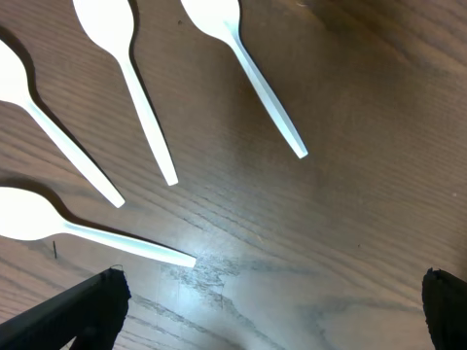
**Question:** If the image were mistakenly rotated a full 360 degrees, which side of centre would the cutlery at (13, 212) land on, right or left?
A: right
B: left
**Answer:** B

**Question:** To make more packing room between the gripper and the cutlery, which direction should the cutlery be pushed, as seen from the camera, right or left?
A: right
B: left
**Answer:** B

